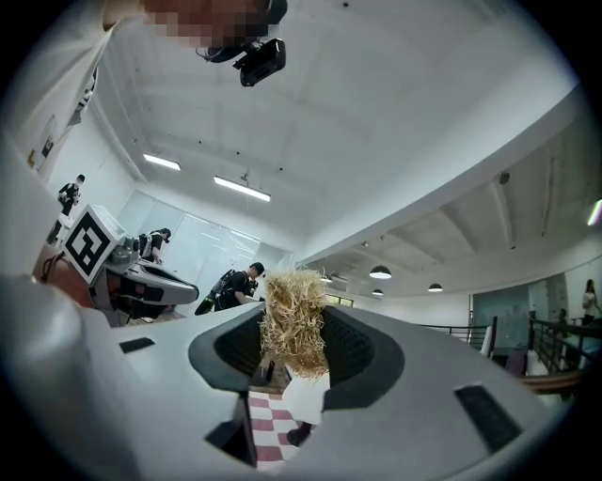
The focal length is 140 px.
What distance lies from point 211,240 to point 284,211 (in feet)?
7.015

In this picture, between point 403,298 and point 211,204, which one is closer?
point 211,204

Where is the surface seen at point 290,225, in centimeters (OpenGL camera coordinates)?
(-22.4, 27.2, -401.7)

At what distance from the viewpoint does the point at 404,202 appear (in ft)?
3.513

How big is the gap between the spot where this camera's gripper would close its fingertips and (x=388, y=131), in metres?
2.389

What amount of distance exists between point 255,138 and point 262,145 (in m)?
0.201

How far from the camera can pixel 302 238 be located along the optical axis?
4.030 m

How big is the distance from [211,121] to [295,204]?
279.0cm

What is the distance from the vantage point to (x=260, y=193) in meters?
2.604

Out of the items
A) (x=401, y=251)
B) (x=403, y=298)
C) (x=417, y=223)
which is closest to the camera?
(x=417, y=223)

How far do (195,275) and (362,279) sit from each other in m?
6.418

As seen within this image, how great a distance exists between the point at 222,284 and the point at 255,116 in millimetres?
2865

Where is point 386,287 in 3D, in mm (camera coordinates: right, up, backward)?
(4673, -2743, -6597)

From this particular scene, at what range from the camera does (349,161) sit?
241.6 centimetres

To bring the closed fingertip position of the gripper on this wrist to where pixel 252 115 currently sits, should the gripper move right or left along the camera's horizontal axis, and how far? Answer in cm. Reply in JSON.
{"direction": "left", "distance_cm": 80.3}

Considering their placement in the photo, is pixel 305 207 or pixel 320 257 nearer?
pixel 320 257

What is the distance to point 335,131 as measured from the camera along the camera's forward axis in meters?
2.002

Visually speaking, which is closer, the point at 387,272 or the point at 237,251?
the point at 387,272

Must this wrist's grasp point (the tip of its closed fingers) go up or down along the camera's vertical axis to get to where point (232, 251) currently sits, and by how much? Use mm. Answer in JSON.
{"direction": "down", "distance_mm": 352}

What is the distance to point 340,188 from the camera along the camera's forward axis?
8.553ft

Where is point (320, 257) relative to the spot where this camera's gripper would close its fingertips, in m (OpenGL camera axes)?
(0.471, -0.416, -2.811)

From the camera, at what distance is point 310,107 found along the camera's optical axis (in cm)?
176.1

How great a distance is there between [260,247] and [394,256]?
504.6cm

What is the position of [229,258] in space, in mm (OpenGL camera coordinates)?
(-1732, -589, -3342)

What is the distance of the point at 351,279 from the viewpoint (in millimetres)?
5944

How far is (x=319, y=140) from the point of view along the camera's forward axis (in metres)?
2.238

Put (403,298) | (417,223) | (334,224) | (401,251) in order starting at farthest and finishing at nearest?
(403,298), (401,251), (417,223), (334,224)
